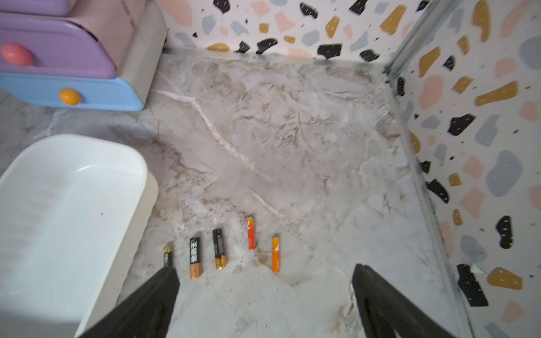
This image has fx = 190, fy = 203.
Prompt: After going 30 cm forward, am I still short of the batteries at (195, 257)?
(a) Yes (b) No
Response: (b) No

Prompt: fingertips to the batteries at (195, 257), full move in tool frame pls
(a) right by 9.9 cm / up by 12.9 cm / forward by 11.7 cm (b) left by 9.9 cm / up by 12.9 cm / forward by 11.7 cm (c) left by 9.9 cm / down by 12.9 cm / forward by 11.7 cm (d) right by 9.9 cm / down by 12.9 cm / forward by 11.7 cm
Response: (c) left by 9.9 cm / down by 12.9 cm / forward by 11.7 cm

